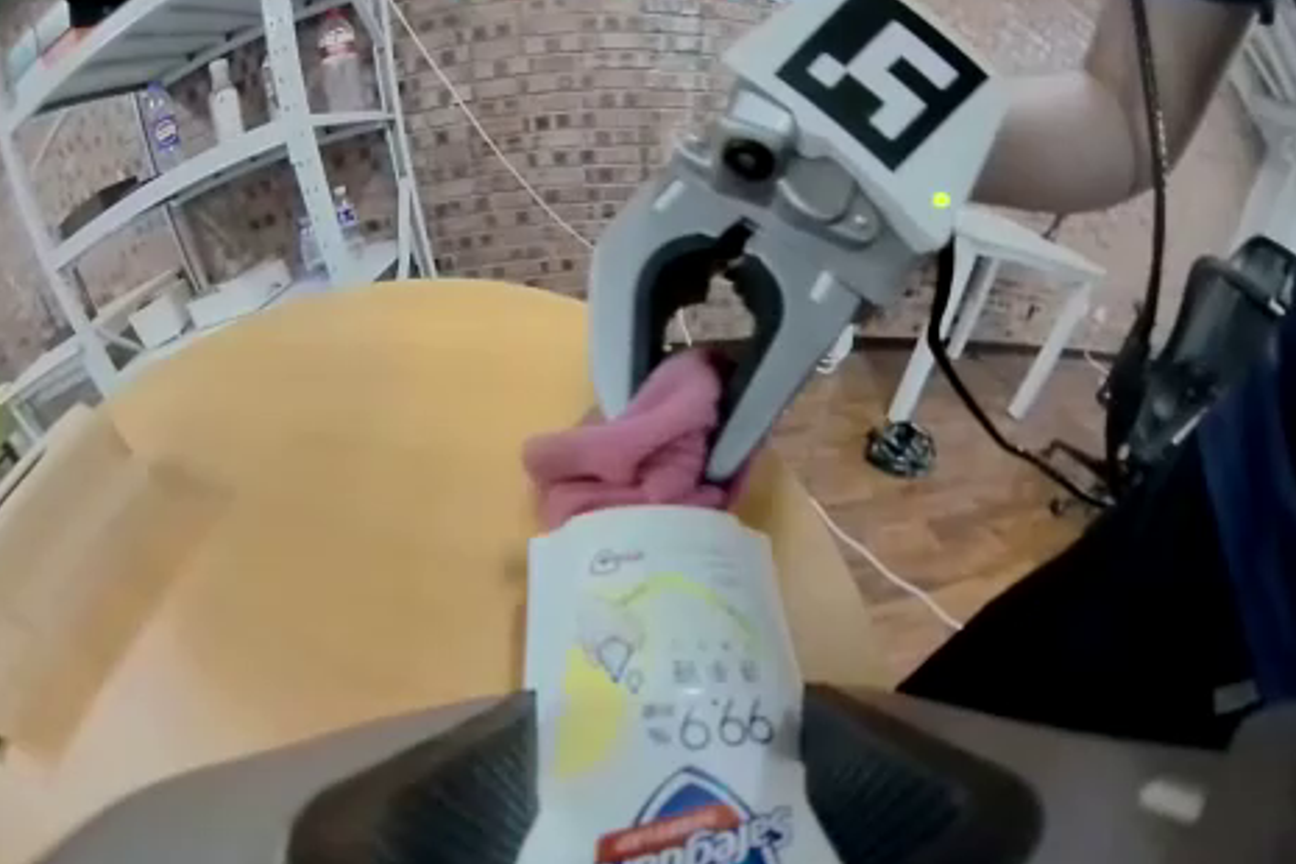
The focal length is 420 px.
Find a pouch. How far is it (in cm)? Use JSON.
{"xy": [675, 753], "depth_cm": 7.9}
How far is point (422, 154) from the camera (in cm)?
102.1
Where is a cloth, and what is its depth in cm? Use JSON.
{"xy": [622, 450], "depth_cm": 12.3}
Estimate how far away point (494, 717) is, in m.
0.072
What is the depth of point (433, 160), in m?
1.043
